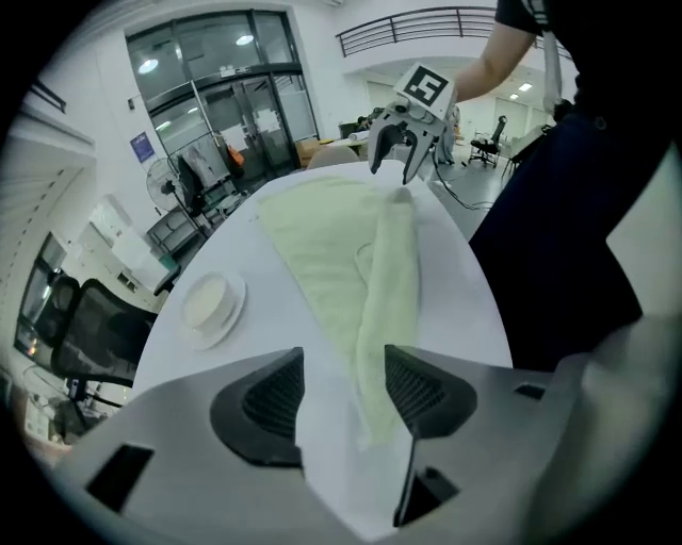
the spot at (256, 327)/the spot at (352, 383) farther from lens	the spot at (256, 327)
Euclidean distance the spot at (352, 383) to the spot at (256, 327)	154 mm
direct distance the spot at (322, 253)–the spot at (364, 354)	183 mm
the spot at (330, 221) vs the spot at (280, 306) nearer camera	the spot at (280, 306)
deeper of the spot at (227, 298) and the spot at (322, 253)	the spot at (322, 253)
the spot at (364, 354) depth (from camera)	168 mm
